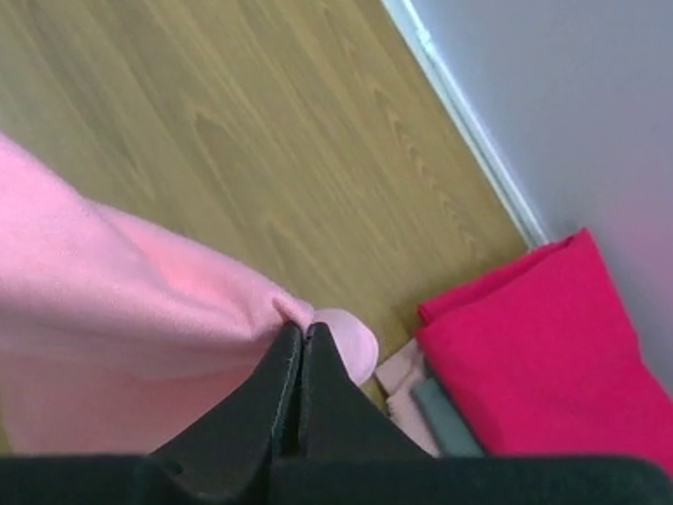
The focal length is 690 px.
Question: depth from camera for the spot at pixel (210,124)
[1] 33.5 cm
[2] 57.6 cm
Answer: 2

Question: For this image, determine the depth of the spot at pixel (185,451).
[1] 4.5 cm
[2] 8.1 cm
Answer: 2

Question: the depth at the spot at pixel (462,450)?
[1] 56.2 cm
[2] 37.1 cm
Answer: 1

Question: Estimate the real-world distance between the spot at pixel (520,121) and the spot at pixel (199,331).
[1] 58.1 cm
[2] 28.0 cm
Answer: 1

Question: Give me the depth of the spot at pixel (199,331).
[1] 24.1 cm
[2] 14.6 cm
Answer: 2

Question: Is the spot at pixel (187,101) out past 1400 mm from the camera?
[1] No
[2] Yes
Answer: 1

